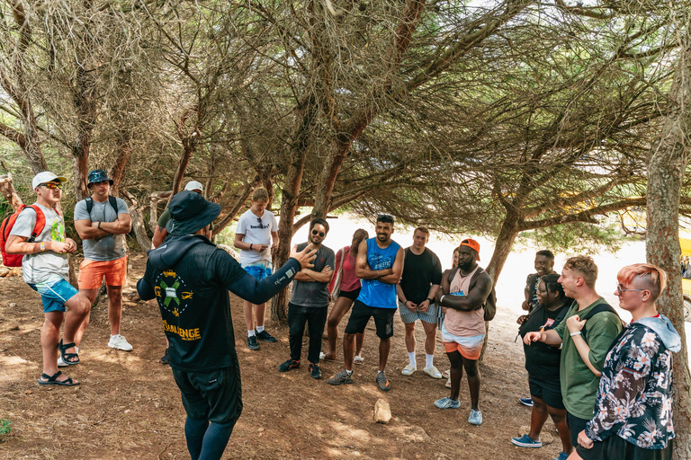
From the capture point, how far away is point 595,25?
503 centimetres

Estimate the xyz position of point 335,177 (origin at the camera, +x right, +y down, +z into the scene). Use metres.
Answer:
(-0.15, -0.76, 6.56)

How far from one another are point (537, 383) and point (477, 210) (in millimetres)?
3585

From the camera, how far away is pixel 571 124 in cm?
523

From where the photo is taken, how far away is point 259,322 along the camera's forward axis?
668 centimetres

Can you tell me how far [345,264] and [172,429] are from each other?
10.2 feet

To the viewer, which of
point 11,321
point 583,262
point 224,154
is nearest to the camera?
point 583,262

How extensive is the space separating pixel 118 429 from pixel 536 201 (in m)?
5.90

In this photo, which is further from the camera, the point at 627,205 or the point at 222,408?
the point at 627,205

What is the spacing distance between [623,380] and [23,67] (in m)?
5.06

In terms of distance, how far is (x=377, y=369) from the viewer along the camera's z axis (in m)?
6.29

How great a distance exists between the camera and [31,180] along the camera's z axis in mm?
8422

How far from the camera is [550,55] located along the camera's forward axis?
17.0 feet

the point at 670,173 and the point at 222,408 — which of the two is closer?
the point at 222,408

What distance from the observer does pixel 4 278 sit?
783 centimetres

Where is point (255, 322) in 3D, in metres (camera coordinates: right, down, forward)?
(-1.36, 1.40, 6.81)

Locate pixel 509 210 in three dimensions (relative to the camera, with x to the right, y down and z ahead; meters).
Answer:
(2.51, -0.30, 6.93)

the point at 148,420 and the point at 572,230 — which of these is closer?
the point at 148,420

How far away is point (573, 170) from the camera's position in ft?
18.7

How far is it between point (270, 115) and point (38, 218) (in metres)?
3.09

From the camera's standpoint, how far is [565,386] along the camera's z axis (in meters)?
3.40

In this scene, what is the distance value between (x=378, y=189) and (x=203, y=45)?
3.37 m

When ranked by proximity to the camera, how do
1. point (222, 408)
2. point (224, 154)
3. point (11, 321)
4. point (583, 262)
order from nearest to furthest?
1. point (222, 408)
2. point (583, 262)
3. point (11, 321)
4. point (224, 154)
